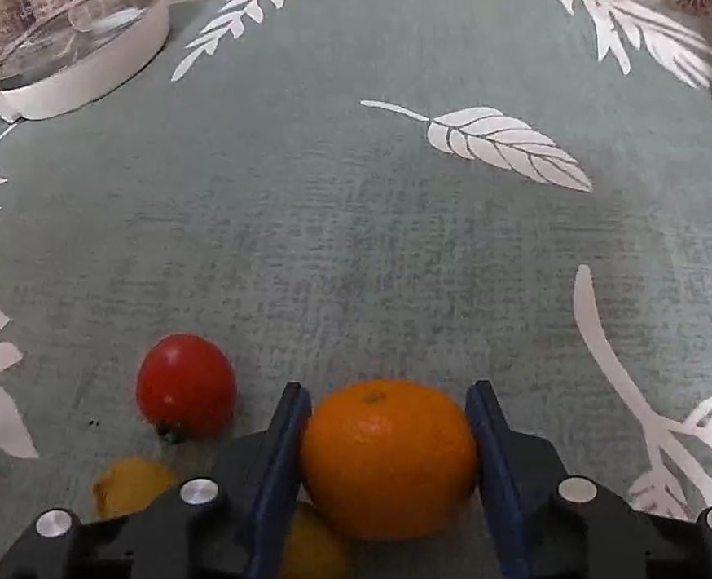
### Pixel 235,225 vs pixel 68,432, which is nearer the lens? Return JSON.
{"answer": "pixel 68,432"}

### depth from camera for pixel 516,205
Use cm. Return JSON.
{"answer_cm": 17.6}

### Work out how far pixel 623,71 is from the camera's viewpoint. Use cm. Return JSON.
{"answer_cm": 23.9}

### Which sits in front relative to the camera, pixel 291,232 or pixel 60,210? Return JSON.
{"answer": "pixel 291,232"}

### Estimate depth: pixel 55,502. Use cm. Return JSON.
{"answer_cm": 12.7}

